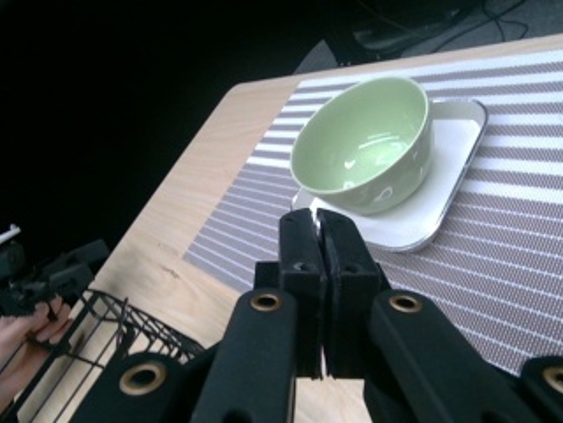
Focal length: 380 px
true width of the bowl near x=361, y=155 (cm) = 11.7
